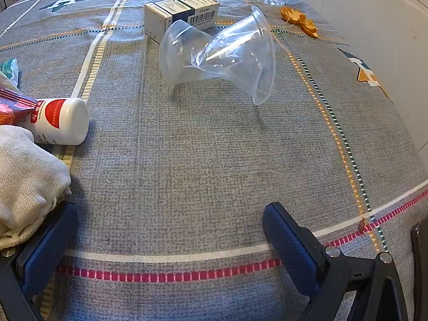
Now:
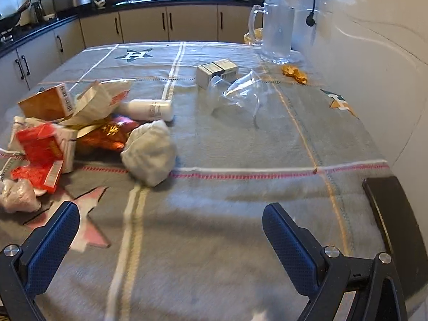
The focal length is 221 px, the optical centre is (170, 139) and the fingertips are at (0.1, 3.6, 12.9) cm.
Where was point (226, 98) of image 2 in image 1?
[199, 69]
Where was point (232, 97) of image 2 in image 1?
[211, 62]
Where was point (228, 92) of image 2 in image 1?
[207, 56]
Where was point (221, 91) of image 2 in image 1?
[190, 50]
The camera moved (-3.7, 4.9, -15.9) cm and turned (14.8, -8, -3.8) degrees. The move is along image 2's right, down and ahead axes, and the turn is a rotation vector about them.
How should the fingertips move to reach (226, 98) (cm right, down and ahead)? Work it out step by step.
Match in image 1: (199, 69)
Lens distortion: small
With the camera's turn undone = (199, 69) rotated by (-14.8, 8, 3.8) degrees = (232, 130)
Shift in y = 130 − 98 = 32 px
Pixels from centre = 130 − 139 = -9 px
Depth = (focal length × move down − pixels from centre × move ahead) ÷ shift = (221 × 4.9 − (-9) × (-15.9)) ÷ 32 = (1082.9 − 143.1) ÷ 32 = 939.8 ÷ 32 = 29.4 cm
Right of the camera ≈ 7.6 cm
Down from the camera ≈ -5.5 cm
Offset = (right, down, depth) − fingertips = (7.6, -5.5, 29.4) − (0.1, 3.6, 12.9) = (7.5, -9.1, 16.5) cm
Between the fingers? no
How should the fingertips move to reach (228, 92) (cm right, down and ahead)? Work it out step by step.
Match in image 1: (207, 56)
Lens distortion: small
With the camera's turn undone = (207, 56) rotated by (-14.8, 8, 3.8) degrees = (240, 118)
Shift in y = 118 − 92 = 26 px
Pixels from centre = 118 − 139 = -21 px
Depth = (focal length × move down − pixels from centre × move ahead) ÷ shift = (221 × 4.9 − (-21) × (-15.9)) ÷ 26 = (1082.9 − 333.9) ÷ 26 = 749 ÷ 26 = 28.8 cm
Right of the camera ≈ 7.8 cm
Down from the camera ≈ -6.3 cm
Offset = (right, down, depth) − fingertips = (7.8, -6.3, 28.8) − (0.1, 3.6, 12.9) = (7.7, -9.9, 15.9) cm
Between the fingers? no
